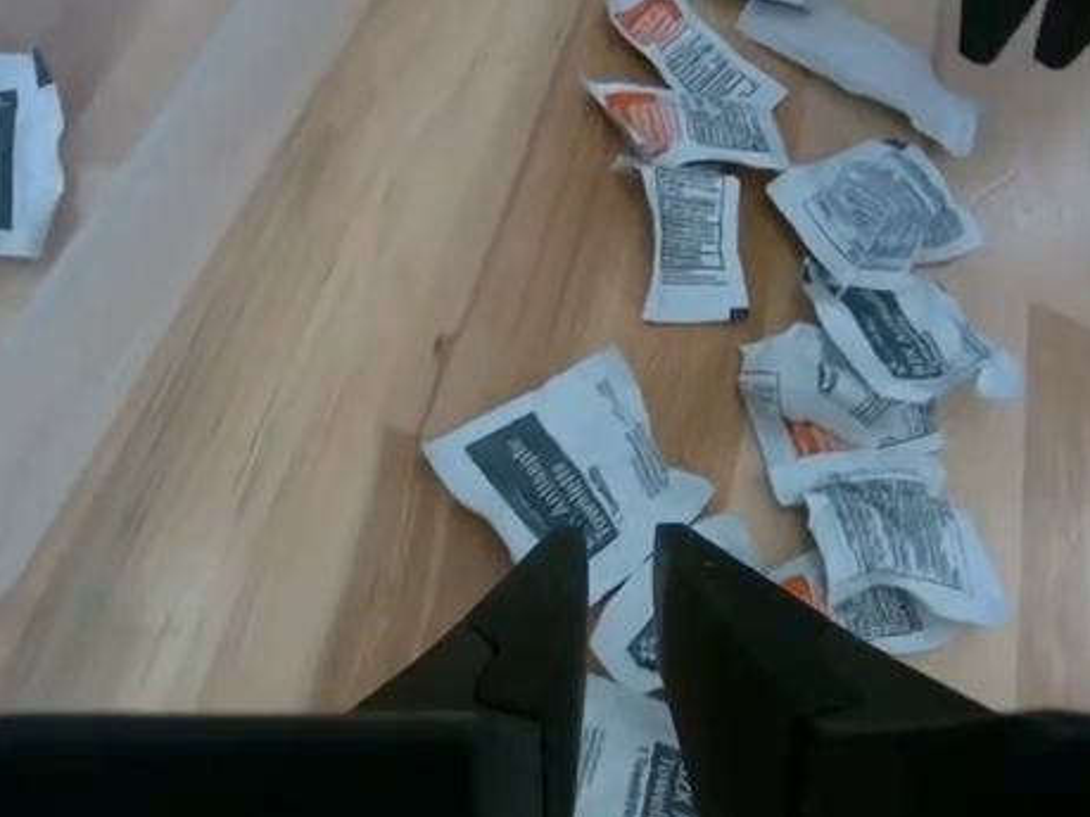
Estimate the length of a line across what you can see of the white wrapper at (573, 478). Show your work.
Physical size ~ 4.7 cm
Endpoints: (518, 397), (634, 568)
Size in pixels = sqrt((634 - 518)**2 + (568 - 397)**2) = 207 px
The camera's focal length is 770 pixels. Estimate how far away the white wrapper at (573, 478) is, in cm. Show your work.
Distance = focal length * physical size / size in pixels = 770 * 4.7 / 207 = 17.5 cm
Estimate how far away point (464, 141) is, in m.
0.203
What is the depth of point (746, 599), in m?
0.080
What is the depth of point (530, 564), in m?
0.091
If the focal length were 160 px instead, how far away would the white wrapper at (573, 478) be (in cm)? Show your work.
Distance = focal length * physical size / size in pixels = 160 * 4.7 / 207 = 3.6 cm
